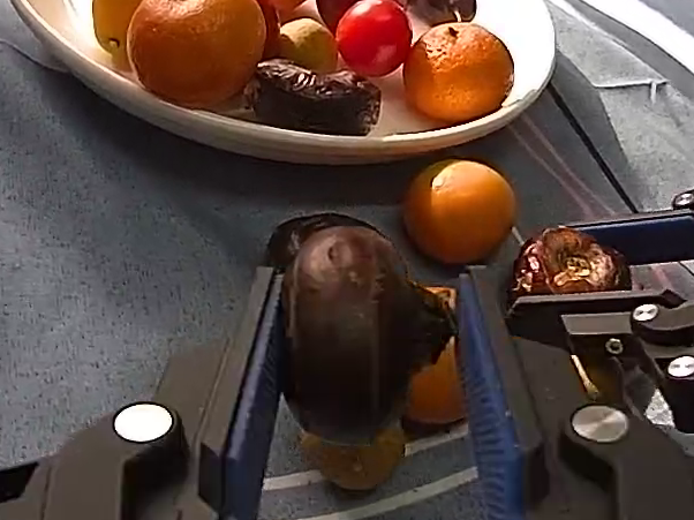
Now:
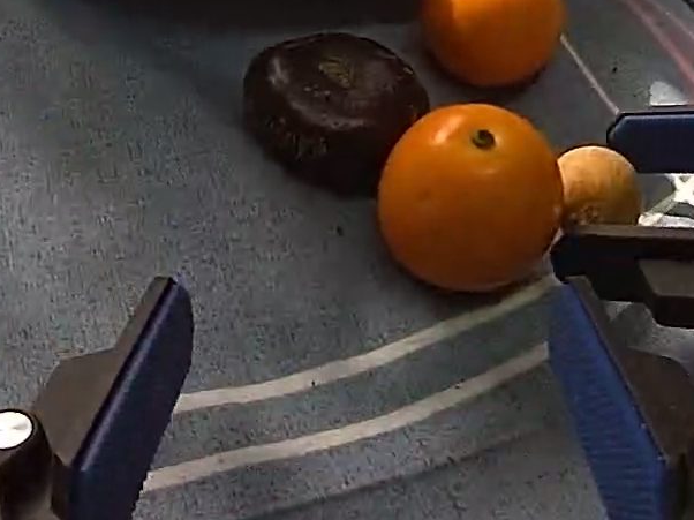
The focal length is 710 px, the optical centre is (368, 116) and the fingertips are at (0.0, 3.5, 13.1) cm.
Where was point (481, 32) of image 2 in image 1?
[450, 221]
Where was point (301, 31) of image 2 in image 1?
[310, 209]
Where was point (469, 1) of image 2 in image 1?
[444, 197]
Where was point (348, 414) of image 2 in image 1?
[334, 505]
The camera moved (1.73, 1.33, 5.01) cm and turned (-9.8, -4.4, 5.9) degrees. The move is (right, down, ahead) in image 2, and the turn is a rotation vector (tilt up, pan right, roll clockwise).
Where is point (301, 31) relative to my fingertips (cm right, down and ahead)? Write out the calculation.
Same point in image 1: (310, 209)
Lens distortion: small
Corrected for the turn = (310, 209) rotated by (9.8, 4.4, -5.9) degrees = (368, 90)
Parallax in x = 368 − 301 = 67 px
Pixels from centre = 368 − 368 = 0 px
Depth = (focal length × move right − pixels from centre × move ahead) / parallax = (710 × 1.73 − 0 × 5.01) / 67 = (1228.3 − 0) / 67 = 1228.3 / 67 = 18.3 cm
Right of the camera = (x − centre x) × depth / focal length = (301 − 368) × 18.3 / 710 = -1.7 cm
Down from the camera = (y − centre y) × depth / focal length = (31 − 116) × 18.3 / 710 = -2.2 cm
Offset = (right, down, depth) − fingertips = (-1.7, -2.2, 18.3) − (0.0, 3.5, 13.1) = (-1.7, -5.7, 5.2) cm
Between the fingers? no
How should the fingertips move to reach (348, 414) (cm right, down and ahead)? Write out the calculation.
Same point in image 1: (334, 505)
Lens distortion: significant, but it mostly cancels in the depth
Corrected for the turn = (334, 505) rotated by (9.8, 4.4, -5.9) degrees = (420, 358)
Parallax in x = 420 − 348 = 72 px
Pixels from centre = 420 − 368 = 52 px
Depth = (focal length × move right − pixels from centre × move ahead) / parallax = (710 × 1.73 − 52 × 5.01) / 72 = (1228.3 − 260.52) / 72 = 967.78 / 72 = 13.4 cm
Right of the camera ≈ -0.4 cm
Down from the camera ≈ 6.0 cm
Offset = (right, down, depth) − fingertips = (-0.4, 6.0, 13.4) − (0.0, 3.5, 13.1) = (-0.4, 2.5, 0.3) cm
Between the fingers? no
